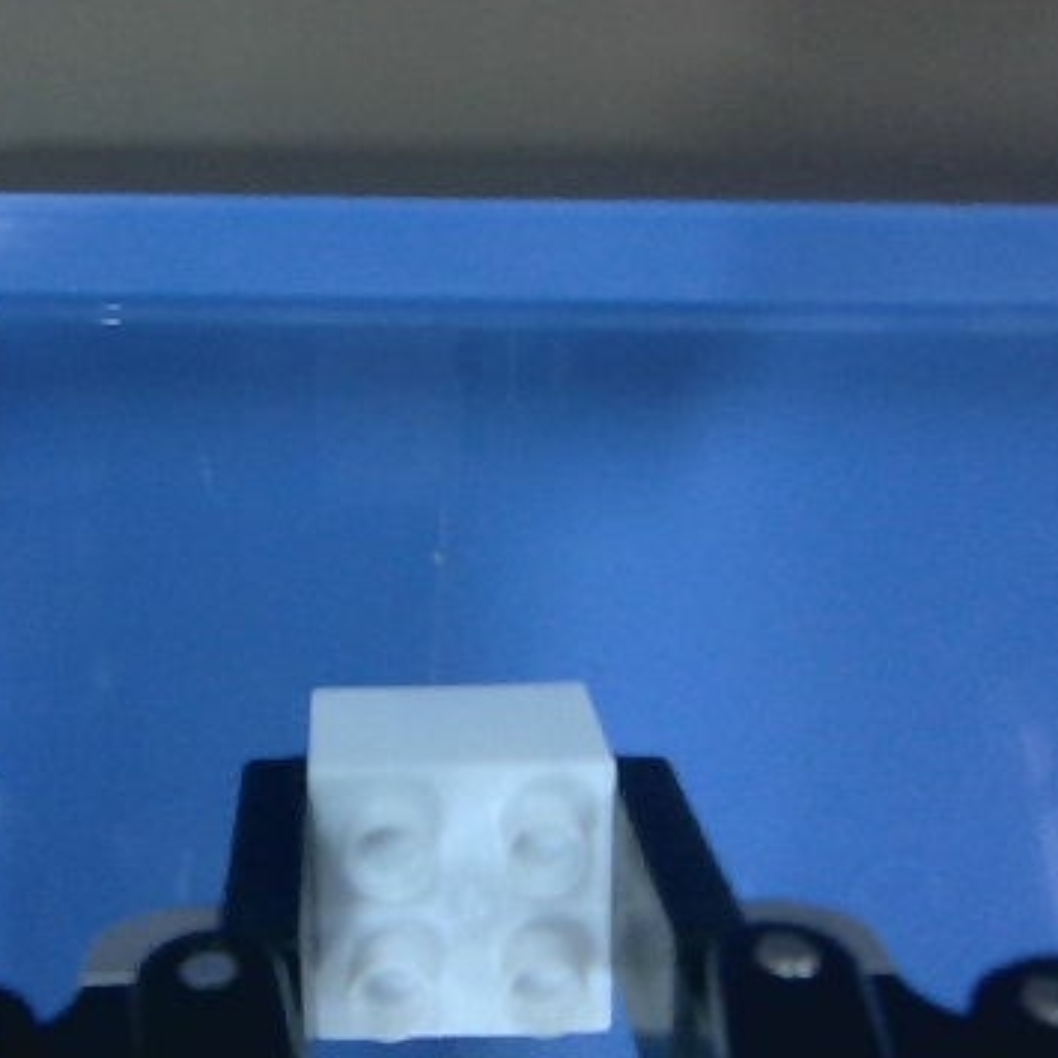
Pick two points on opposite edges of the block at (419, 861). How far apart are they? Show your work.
Actual size ≈ 3.0 cm
Edge pixels: (311, 861), (609, 861)
Apparent size = 609 − 311 = 298 px
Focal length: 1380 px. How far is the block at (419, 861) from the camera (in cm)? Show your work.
Distance = focal length × actual size ÷ apparent size = 1380 × 3.0 ÷ 298 = 13.9 cm
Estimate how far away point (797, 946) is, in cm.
11.3
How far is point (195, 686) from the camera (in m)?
0.240
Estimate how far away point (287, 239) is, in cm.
19.5
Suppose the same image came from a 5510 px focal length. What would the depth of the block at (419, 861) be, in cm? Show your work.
Distance = focal length × actual size ÷ apparent size = 5510 × 3.0 ÷ 298 = 55.5 cm
